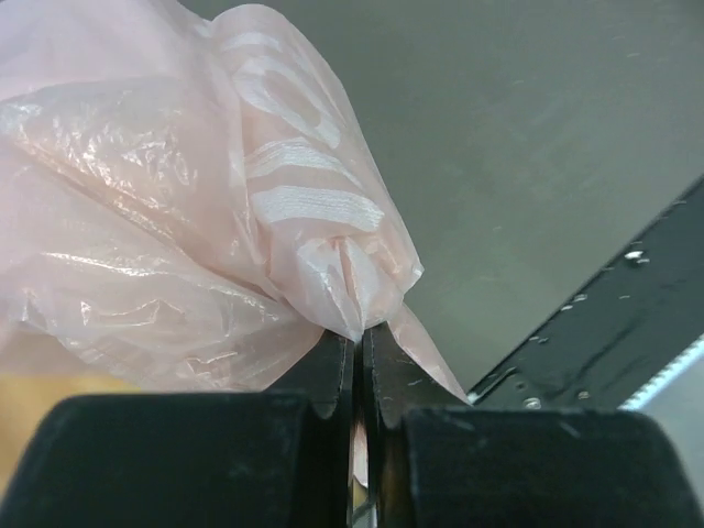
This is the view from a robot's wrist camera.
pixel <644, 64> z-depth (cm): 40.8
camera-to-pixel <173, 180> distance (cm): 15.8
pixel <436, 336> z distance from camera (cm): 43.4
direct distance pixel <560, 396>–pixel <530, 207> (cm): 19.3
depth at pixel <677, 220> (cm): 41.7
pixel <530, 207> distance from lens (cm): 42.1
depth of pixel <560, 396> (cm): 43.0
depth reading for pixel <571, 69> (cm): 41.0
